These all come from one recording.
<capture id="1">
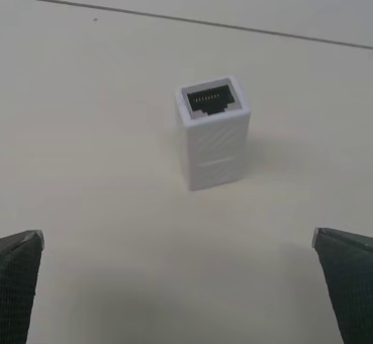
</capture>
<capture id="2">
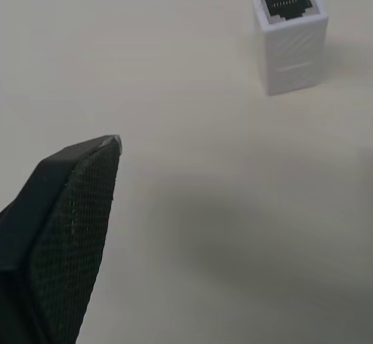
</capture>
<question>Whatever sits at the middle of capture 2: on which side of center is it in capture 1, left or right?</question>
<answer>left</answer>
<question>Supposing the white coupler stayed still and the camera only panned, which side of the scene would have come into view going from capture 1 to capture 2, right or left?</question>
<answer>left</answer>
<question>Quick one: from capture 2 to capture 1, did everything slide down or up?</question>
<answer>down</answer>
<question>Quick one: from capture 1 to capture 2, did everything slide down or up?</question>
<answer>up</answer>
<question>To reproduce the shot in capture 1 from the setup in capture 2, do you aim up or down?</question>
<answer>up</answer>
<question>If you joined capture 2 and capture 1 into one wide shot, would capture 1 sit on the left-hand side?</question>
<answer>no</answer>
